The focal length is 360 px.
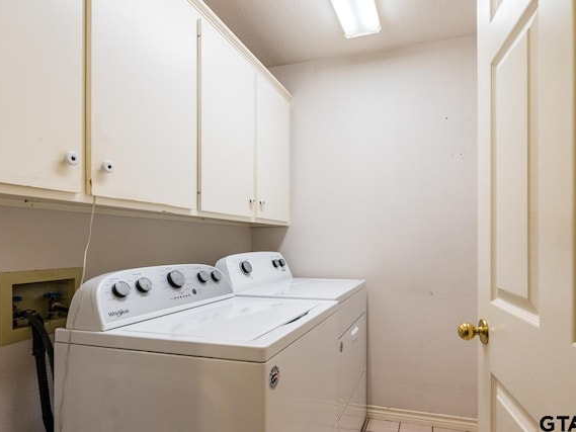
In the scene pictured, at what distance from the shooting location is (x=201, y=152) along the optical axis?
1465 mm

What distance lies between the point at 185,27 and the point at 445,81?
1.60m

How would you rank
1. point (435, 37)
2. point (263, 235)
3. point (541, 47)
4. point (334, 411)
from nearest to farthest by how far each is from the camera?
point (541, 47) → point (334, 411) → point (435, 37) → point (263, 235)

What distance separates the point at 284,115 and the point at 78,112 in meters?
1.59

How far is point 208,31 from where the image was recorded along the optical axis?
1520 mm

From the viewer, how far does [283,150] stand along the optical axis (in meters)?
2.38

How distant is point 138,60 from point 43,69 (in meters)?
0.33

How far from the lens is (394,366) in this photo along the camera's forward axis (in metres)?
2.28

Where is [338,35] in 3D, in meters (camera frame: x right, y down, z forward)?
(0.31, -1.09, 2.18)

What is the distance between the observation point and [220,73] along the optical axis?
160 centimetres

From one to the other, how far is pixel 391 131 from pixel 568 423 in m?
1.96

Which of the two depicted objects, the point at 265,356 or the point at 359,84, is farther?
the point at 359,84

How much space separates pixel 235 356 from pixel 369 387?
1749 millimetres

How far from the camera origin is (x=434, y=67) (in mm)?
2240

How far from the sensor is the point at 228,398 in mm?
892

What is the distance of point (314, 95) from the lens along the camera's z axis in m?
2.51

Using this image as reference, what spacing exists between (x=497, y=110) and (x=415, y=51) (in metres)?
1.54

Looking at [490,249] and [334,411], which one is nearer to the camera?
[490,249]

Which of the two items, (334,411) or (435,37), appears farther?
(435,37)

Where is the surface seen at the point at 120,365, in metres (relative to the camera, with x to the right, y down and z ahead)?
(-0.45, 0.40, 1.00)

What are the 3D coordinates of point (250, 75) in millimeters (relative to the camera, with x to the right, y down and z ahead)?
(-194, -734, 1897)

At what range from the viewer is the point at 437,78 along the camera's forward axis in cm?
223

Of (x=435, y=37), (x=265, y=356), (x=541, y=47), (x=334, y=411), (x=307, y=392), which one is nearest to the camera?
(x=541, y=47)
